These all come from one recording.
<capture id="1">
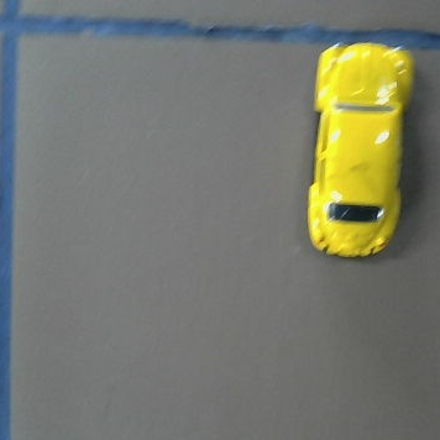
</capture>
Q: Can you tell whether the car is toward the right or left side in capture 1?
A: right
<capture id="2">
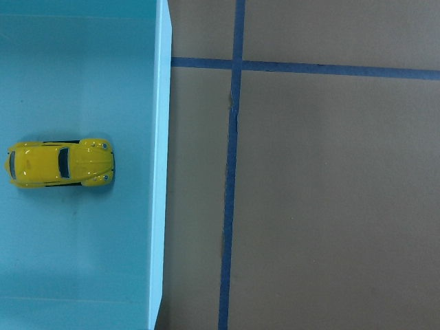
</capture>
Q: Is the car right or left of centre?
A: left
